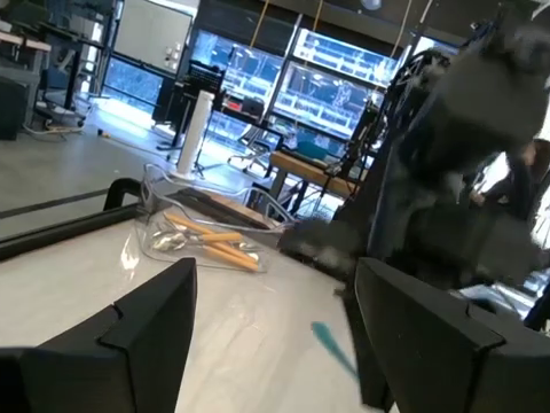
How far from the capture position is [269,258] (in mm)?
701

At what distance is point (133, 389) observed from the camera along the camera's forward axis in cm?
5.9

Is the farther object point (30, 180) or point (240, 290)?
point (30, 180)

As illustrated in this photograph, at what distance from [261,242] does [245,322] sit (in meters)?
0.230

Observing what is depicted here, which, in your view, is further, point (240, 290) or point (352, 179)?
point (352, 179)

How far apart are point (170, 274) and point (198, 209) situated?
72.0 cm

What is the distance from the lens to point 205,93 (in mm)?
3377

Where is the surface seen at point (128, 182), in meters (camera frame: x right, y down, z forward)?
(-0.290, -0.046, 0.713)

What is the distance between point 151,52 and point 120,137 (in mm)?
1327

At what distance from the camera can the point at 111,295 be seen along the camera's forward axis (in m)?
0.441

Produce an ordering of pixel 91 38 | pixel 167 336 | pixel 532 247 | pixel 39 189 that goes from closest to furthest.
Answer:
pixel 167 336, pixel 532 247, pixel 39 189, pixel 91 38

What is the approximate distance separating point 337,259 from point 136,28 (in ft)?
17.253

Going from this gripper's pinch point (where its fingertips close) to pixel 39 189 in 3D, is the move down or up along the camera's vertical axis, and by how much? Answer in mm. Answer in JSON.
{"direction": "up", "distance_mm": 132}

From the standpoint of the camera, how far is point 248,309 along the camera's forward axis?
20.96 inches

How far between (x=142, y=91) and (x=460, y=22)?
366.2 cm

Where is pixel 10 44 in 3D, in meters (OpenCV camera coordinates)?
(-2.317, -1.425, 3.052)

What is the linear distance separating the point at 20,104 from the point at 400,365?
141.93 inches

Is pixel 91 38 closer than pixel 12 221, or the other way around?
pixel 12 221

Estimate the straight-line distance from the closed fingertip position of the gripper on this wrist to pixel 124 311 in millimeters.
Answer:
51

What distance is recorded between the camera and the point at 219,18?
4450 mm

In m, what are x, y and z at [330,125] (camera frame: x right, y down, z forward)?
(0.633, -0.932, 4.370)

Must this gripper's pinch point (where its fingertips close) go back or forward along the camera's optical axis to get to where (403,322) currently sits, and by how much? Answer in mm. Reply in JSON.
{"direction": "back", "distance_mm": 27}

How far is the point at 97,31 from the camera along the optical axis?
3.602 meters

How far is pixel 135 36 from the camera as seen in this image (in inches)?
181.83

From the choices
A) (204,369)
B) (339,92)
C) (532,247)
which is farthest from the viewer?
(339,92)

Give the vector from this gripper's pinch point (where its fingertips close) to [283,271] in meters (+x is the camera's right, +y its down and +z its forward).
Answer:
(0.014, 0.101, 0.587)

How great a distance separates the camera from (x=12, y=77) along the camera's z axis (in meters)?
2.835
